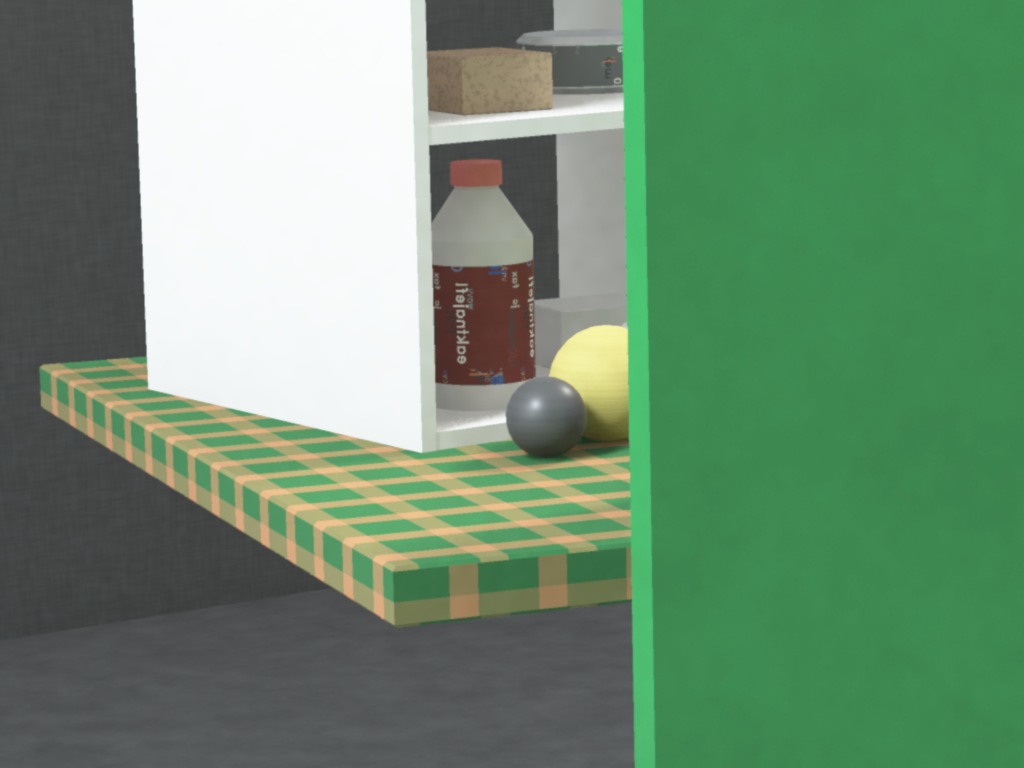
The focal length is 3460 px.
From the camera, how far is the ball at pixel [546, 417]?
1.89 meters.
From the camera, how far is the bottle at pixel [481, 293]?
2.00 meters.
From the camera, how far is the box at pixel [489, 81]?
1.99 meters.
From the camera, how far is the spot at pixel [926, 388]?
1.35 meters.
From the camera, how far is the spot at pixel [961, 427]?
1.36 meters.
